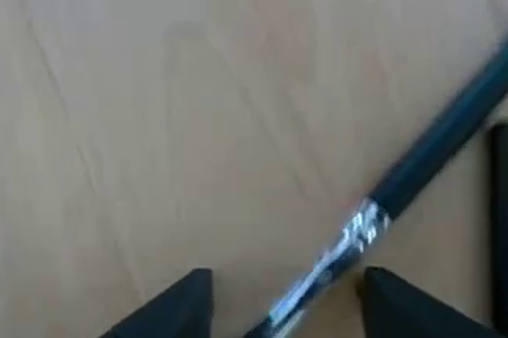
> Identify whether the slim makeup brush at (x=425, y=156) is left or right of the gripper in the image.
The slim makeup brush at (x=425, y=156) is positioned to the gripper's right.
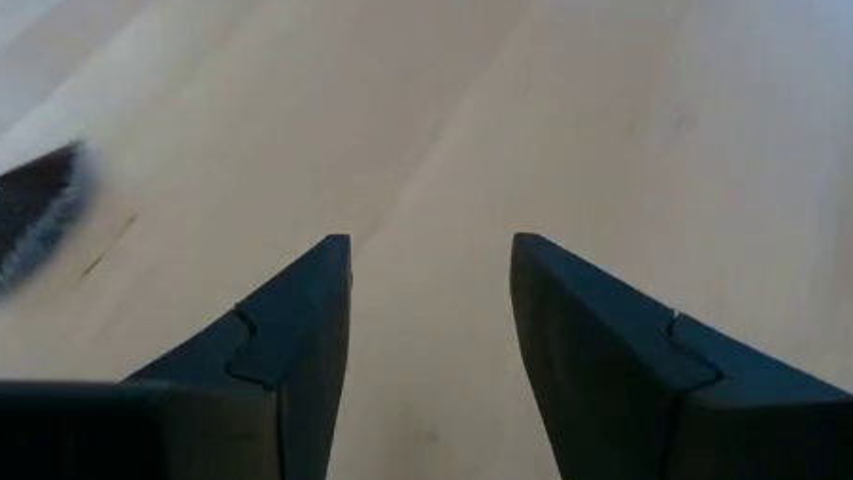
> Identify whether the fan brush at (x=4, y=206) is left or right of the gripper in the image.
The fan brush at (x=4, y=206) is positioned to the gripper's left.
